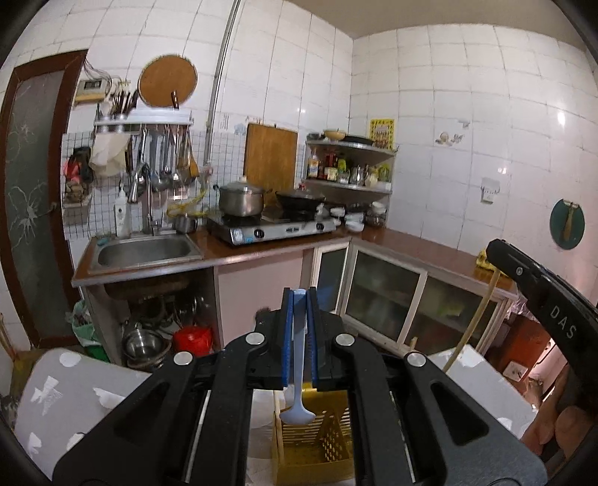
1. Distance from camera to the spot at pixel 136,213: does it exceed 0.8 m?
Yes
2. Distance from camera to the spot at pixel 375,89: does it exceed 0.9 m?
Yes
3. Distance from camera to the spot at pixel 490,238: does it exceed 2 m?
No
